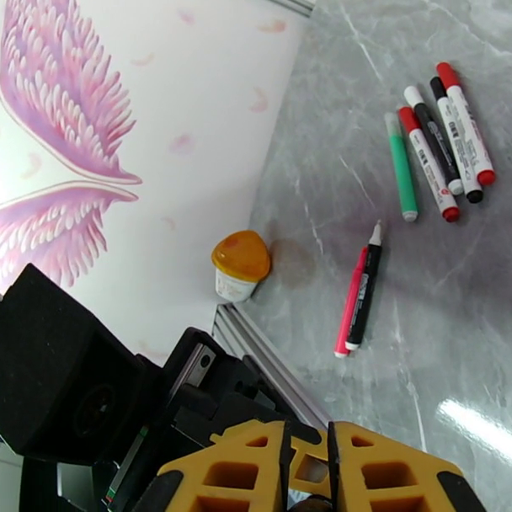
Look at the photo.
1. Jaw opening for the small orange-lidded cup, in inches? Leave out the unit.
3.4
2. What is the true 3D distance from the white cap @ column 411, row 94 to the small orange-lidded cup @ column 240, row 258, in inches? Leave out the unit.
14.1
3. How much is the distance from the pinkish-red pen @ column 350, row 302 to the green pen @ column 402, row 168, in inches? Leave out the unit.
5.9
